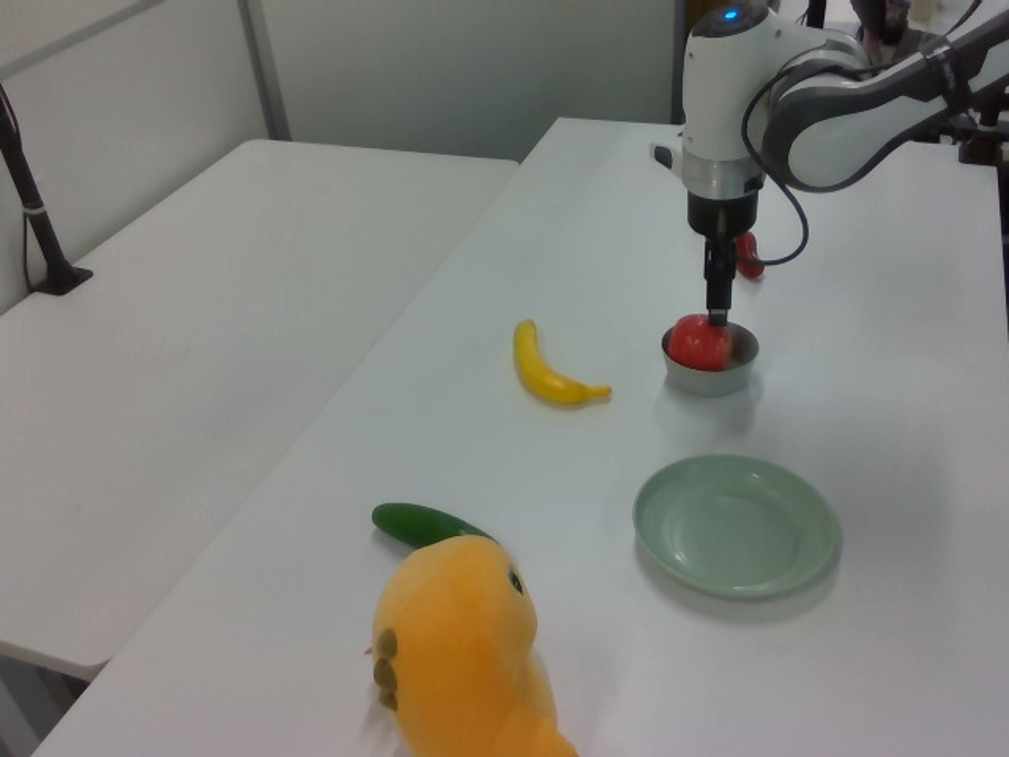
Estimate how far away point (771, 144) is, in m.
0.88
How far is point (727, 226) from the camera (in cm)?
103.0
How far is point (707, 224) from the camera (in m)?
1.04
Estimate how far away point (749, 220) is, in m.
1.03
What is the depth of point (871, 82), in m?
0.83
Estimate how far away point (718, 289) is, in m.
1.05
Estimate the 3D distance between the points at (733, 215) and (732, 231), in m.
0.02
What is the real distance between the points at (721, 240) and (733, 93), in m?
0.18
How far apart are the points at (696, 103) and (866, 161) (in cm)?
17.5
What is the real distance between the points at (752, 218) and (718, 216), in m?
0.04
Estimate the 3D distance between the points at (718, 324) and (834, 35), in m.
0.33
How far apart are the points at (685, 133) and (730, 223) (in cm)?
11.0
